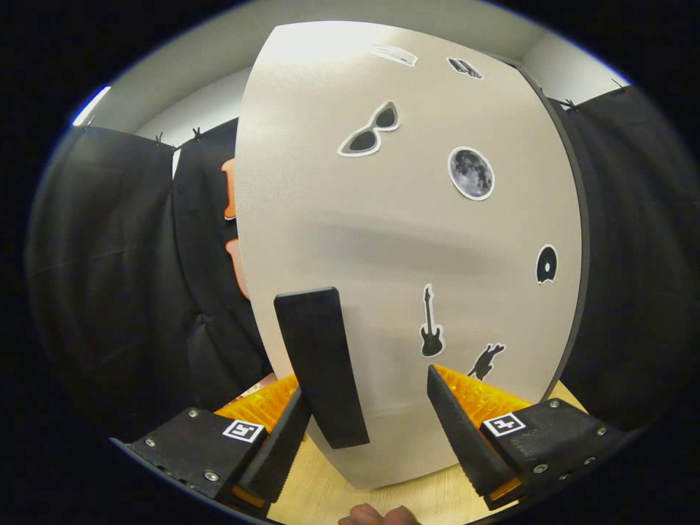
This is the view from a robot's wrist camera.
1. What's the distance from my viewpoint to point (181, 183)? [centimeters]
Approx. 83.2 centimeters
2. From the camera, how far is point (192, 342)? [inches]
Approx. 33.0 inches
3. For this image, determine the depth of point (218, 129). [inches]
Approx. 32.5 inches
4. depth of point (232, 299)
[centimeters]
Approx. 85.8 centimeters
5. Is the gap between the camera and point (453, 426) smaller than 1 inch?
No
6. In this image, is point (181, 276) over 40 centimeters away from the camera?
Yes
